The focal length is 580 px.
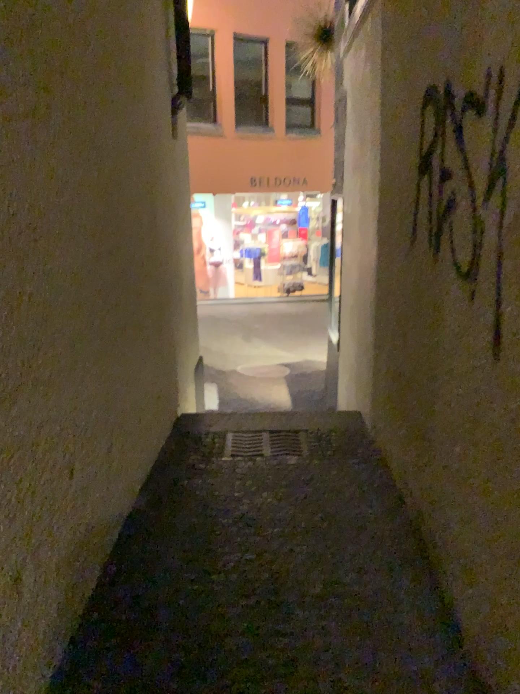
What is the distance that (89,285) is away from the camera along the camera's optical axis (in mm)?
2221

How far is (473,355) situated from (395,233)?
122 centimetres

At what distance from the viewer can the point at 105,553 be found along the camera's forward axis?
7.75 feet

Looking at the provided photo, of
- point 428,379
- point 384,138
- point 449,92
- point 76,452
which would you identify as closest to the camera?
point 449,92

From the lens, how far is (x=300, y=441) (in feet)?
11.9

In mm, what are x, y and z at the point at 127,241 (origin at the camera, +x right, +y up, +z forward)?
(-637, 475, 2795)

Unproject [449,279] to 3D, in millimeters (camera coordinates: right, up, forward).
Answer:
(620, 195, 1876)

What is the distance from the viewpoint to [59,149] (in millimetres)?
1914

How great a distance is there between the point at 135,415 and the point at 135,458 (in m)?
0.22

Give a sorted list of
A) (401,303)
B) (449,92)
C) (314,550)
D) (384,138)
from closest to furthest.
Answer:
(449,92), (314,550), (401,303), (384,138)

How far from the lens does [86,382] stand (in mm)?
2178

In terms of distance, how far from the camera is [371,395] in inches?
150

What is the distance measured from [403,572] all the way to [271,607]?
0.56 m

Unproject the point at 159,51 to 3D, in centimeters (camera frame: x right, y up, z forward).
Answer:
(-59, 172, 345)

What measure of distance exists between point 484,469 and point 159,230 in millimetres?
2521

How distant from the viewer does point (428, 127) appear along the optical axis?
2.09m

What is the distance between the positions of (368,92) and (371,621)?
294cm

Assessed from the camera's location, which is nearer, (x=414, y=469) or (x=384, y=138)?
(x=414, y=469)

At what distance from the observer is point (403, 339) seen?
2.62m

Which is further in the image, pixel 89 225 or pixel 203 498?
pixel 203 498

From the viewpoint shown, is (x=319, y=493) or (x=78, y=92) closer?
(x=78, y=92)

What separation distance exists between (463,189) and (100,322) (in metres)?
1.46

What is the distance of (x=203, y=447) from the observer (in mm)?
3590
